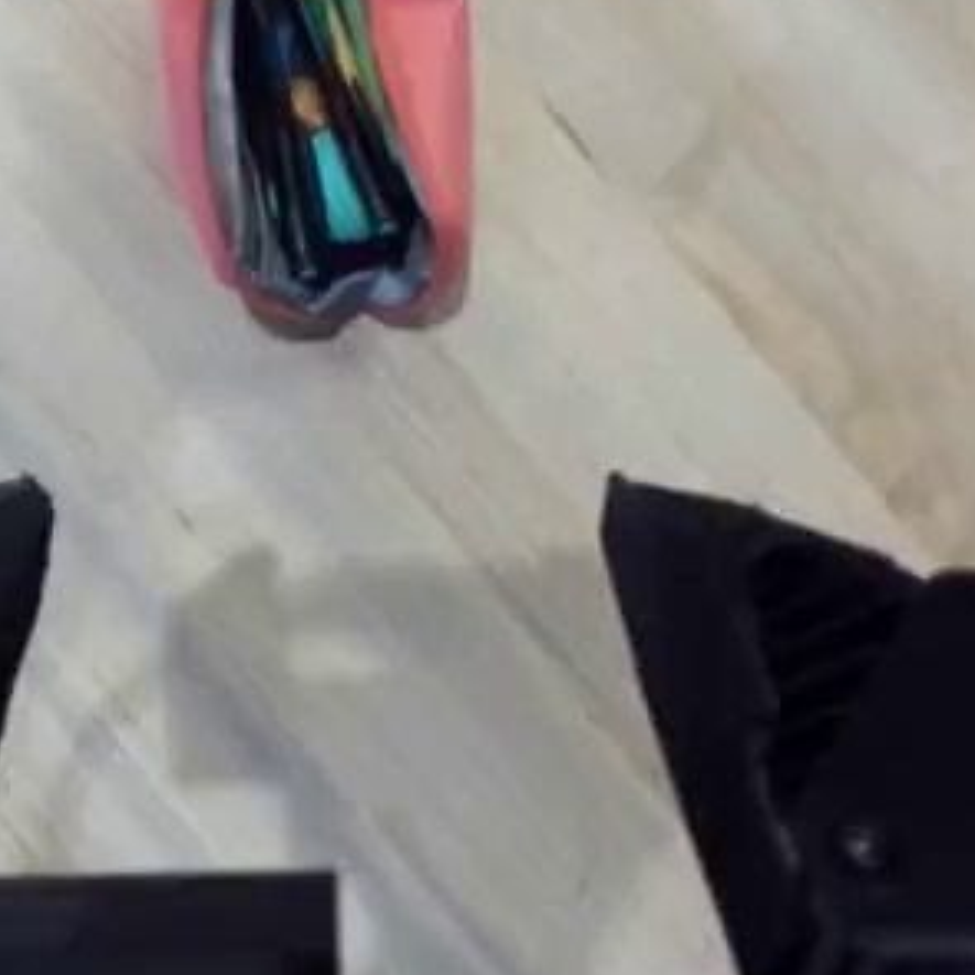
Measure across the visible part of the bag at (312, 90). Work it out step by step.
Actual span ≈ 9.7 cm
Edges: (168, 95), (469, 85)
Span in the image = √((469 - 168)² + (95 - 85)²) = 301 px
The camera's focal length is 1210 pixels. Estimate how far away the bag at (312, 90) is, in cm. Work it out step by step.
Depth = focal length × actual span / span in the image = 1210 × 9.7 / 301 = 39.0 cm
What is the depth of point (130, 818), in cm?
45.6
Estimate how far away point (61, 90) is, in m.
0.473
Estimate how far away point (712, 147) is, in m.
0.468
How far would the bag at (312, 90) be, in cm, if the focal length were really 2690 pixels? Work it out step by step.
Depth = focal length × actual span / span in the image = 2690 × 9.7 / 301 = 86.7 cm
